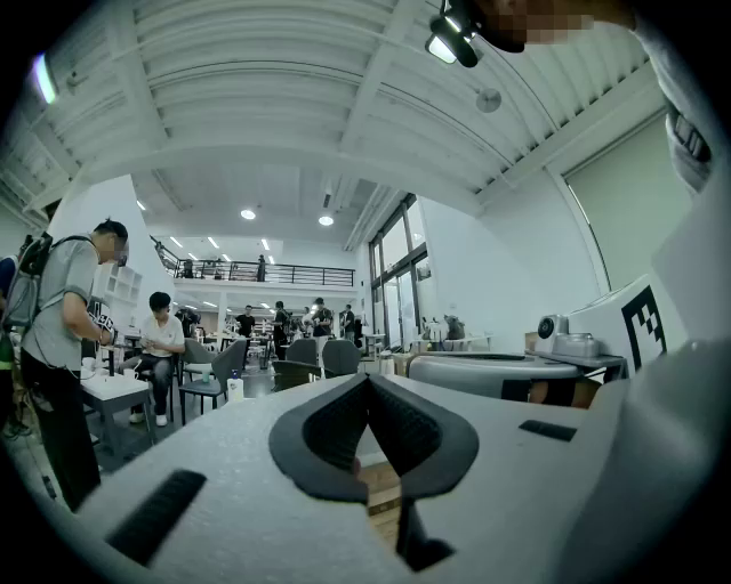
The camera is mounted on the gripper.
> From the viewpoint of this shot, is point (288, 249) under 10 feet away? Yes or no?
no
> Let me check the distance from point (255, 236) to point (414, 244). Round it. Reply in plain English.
The Euclidean distance from point (255, 236) to point (414, 244) measures 18 feet.
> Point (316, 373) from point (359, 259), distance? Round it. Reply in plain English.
Taking depth into account, point (316, 373) and point (359, 259) are 19 feet apart.
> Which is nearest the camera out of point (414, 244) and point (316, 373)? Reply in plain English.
For point (414, 244) versus point (316, 373), closer to the camera is point (316, 373).
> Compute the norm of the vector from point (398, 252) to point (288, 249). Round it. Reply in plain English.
The estimated distance from point (288, 249) to point (398, 252) is 14 feet.
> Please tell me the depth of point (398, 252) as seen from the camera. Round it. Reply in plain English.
The z-distance from the camera to point (398, 252) is 16 feet.
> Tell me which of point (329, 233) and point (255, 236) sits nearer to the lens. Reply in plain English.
Of point (329, 233) and point (255, 236), the camera is closer to point (255, 236).
